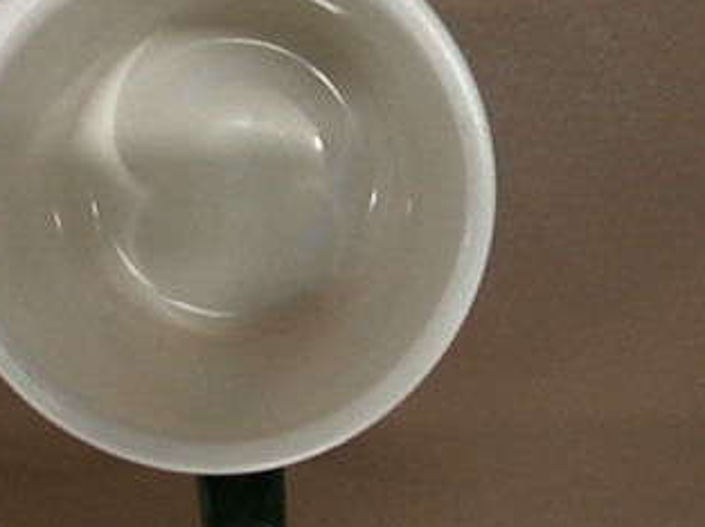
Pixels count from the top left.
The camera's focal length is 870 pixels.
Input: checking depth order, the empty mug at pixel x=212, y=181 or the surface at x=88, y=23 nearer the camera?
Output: The surface at x=88, y=23
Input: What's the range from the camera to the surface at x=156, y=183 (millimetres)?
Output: 206 millimetres
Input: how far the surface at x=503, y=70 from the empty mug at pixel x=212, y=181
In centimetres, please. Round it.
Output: 8 centimetres
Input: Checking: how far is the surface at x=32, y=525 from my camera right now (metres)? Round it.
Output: 0.22 metres
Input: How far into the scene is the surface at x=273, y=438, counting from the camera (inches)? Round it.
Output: 7 inches
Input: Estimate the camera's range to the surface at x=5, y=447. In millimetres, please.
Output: 218 millimetres
